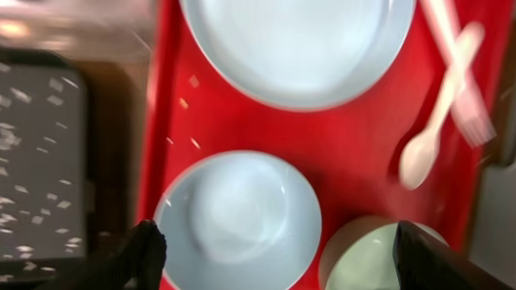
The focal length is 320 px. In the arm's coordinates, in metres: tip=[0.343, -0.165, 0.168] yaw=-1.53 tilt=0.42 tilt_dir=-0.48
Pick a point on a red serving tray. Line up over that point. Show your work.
Red serving tray: pixel (341, 143)
Spot straight below the gripper: (233, 147)
Error right in the image: about 0.096 m
Error up in the image: about 0.001 m
Image right, in the arm's axes = (cos(yaw), sin(yaw)) = (cos(-1.53), sin(-1.53)) = (0.041, -0.999)
Image up, in the arm's axes = (-sin(yaw), cos(yaw)) = (0.999, 0.041)
Move = error right * image right + error up * image up = 0.096 * (0.041, -0.999) + 0.001 * (0.999, 0.041) = (0.005, -0.096) m
New position = tip + move = (0.343, -0.165) + (0.005, -0.096) = (0.348, -0.261) m
Length of the move = sqrt(0.005^2 + (-0.096)^2) = 0.096 m
Lined up to begin with (within 0.02 m)? 0.096 >= 0.02, so no
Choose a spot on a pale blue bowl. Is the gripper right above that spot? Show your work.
Pale blue bowl: pixel (237, 217)
Spot straight below the gripper: (233, 147)
Error right in the image: about 0.004 m
Error up in the image: about -0.061 m
Image right, in the arm's axes = (cos(yaw), sin(yaw)) = (cos(-1.53), sin(-1.53)) = (0.041, -0.999)
Image up, in the arm's axes = (-sin(yaw), cos(yaw)) = (0.999, 0.041)
Move = error right * image right + error up * image up = 0.004 * (0.041, -0.999) + (-0.061) * (0.999, 0.041) = (-0.061, -0.006) m
New position = tip + move = (0.343, -0.165) + (-0.061, -0.006) = (0.282, -0.171) m
Length of the move = sqrt((-0.061)^2 + (-0.006)^2) = 0.061 m
Lined up (within 0.02 m)? 0.061 >= 0.02, so no
